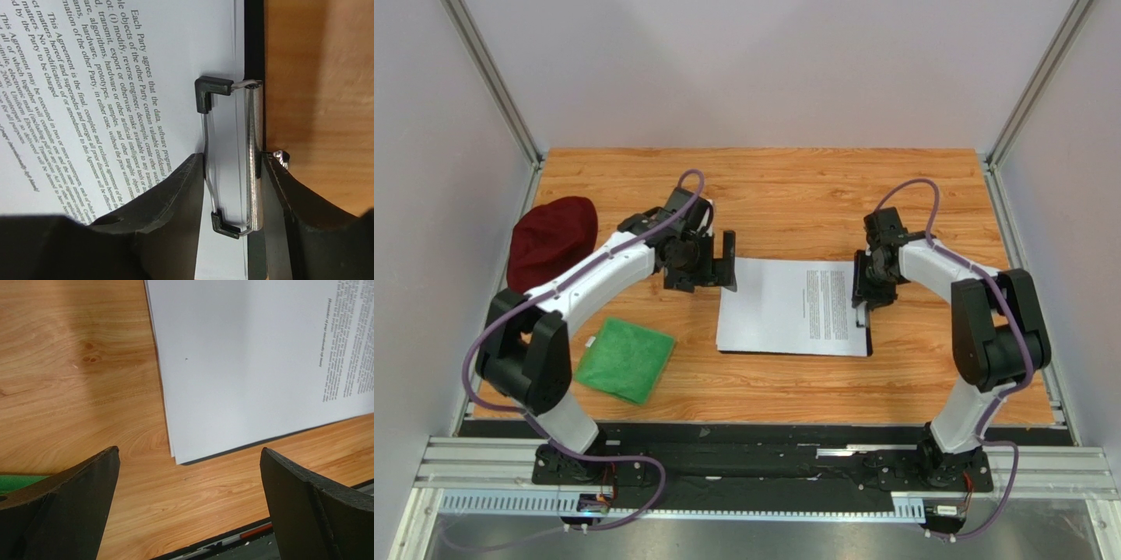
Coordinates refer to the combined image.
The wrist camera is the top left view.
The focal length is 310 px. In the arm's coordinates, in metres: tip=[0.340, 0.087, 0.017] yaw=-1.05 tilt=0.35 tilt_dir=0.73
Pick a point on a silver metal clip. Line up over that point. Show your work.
Silver metal clip: pixel (253, 155)
Spot straight below the gripper: (231, 157)
Error right in the picture ≈ 0.010 m
Error up in the picture ≈ 0.002 m
Picture right, in the arm's axes = (cos(yaw), sin(yaw)) = (cos(-1.05), sin(-1.05)) = (0.498, -0.867)
Picture up, in the arm's axes = (-sin(yaw), cos(yaw)) = (0.867, 0.498)
Move = error right × picture right + error up × picture up = 0.010 × (0.498, -0.867) + 0.002 × (0.867, 0.498) = (0.007, -0.008) m
New position = tip + move = (0.340, 0.087) + (0.007, -0.008) = (0.347, 0.079) m
Length of the move = √(0.007² + (-0.008)²) = 0.011 m
Lined up before moving (within 0.02 m)? 0.011 < 0.02, so yes
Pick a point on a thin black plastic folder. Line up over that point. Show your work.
Thin black plastic folder: pixel (255, 26)
Spot straight below the gripper: (231, 157)
Error right in the picture ≈ 0.010 m
Error up in the picture ≈ 0.063 m
Picture right, in the arm's axes = (cos(yaw), sin(yaw)) = (cos(-1.05), sin(-1.05)) = (0.498, -0.867)
Picture up, in the arm's axes = (-sin(yaw), cos(yaw)) = (0.867, 0.498)
Move = error right × picture right + error up × picture up = 0.010 × (0.498, -0.867) + 0.063 × (0.867, 0.498) = (0.060, 0.023) m
New position = tip + move = (0.340, 0.087) + (0.060, 0.023) = (0.400, 0.110) m
Length of the move = √(0.060² + 0.023²) = 0.064 m
Lined up before moving (within 0.02 m)? 0.064 ≥ 0.02, so no
